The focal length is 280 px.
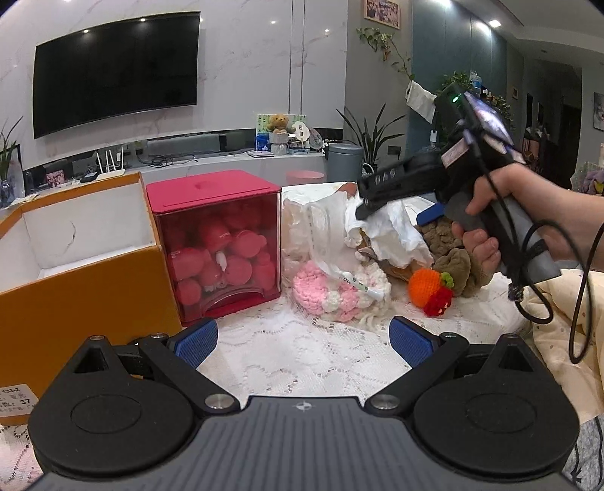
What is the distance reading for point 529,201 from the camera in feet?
0.55

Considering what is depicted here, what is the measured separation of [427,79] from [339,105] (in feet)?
3.79

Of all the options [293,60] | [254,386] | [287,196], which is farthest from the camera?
[293,60]

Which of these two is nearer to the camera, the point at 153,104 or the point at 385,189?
the point at 385,189

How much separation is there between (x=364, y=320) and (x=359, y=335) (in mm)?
17

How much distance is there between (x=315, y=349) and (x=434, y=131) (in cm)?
295.5

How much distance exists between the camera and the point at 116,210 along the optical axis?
0.35 m

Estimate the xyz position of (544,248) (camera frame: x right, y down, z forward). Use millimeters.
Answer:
(184, -4, 158)

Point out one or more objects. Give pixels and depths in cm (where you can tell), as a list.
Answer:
- white crumpled bag (389,234): 29.5 cm
- open orange box (87,287): 12.6 cm
- lace cloth (302,363)

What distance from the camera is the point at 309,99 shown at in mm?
1956

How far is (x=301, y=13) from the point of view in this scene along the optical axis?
157.0 cm

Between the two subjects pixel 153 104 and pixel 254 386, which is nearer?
pixel 254 386

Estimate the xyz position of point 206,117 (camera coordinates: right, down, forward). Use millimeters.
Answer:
(-664, -932, 1700)

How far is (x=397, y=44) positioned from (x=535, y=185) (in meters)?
2.75

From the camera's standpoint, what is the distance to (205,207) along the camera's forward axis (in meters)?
0.23

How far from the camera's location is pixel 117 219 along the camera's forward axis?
35.8 cm

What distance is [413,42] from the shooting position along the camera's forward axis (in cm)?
205.9

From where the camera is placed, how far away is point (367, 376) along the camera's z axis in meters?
0.22
